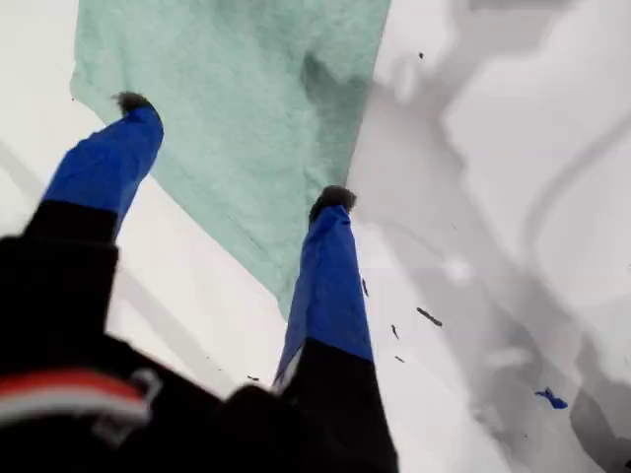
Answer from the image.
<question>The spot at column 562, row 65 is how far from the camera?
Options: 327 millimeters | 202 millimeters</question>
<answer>202 millimeters</answer>
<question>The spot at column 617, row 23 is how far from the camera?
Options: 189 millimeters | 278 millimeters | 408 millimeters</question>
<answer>189 millimeters</answer>
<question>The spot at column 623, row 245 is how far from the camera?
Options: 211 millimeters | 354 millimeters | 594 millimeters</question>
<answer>211 millimeters</answer>
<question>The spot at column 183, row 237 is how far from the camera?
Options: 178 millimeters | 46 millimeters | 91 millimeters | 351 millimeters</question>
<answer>351 millimeters</answer>
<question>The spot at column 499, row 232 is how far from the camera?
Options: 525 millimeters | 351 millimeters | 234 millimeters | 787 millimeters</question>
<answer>234 millimeters</answer>
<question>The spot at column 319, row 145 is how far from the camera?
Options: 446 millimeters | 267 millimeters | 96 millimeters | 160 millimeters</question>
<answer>267 millimeters</answer>
